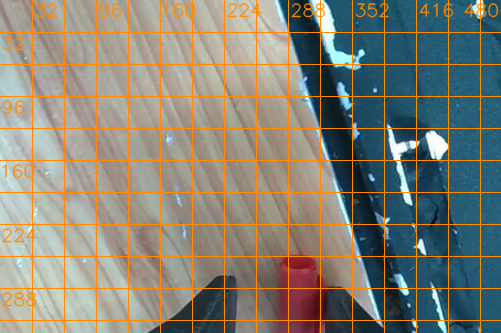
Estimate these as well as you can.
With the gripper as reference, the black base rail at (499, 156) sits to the right.
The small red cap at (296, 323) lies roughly 0.011 metres from the fingertips.
